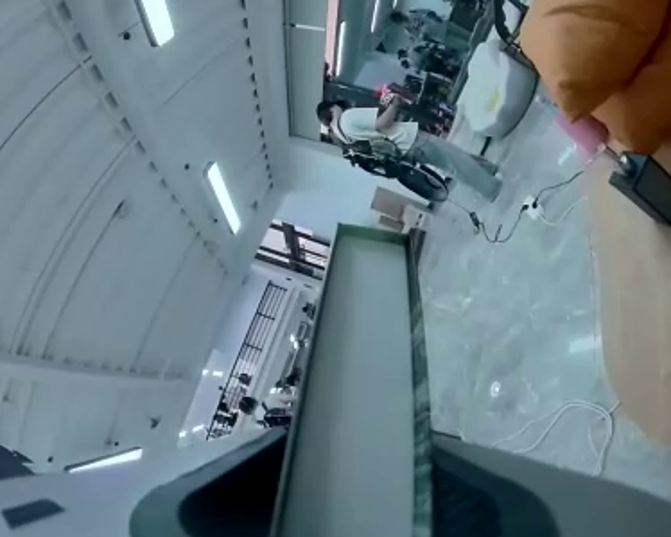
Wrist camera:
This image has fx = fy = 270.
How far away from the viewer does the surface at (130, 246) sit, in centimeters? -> Depth: 224 centimeters.
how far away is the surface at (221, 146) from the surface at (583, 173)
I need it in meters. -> I get 3.51 meters.
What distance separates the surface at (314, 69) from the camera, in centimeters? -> About 323 centimeters.
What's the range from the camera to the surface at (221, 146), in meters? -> About 3.16 meters.
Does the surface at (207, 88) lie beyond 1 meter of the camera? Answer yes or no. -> yes
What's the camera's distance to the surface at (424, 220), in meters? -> About 4.16 meters.
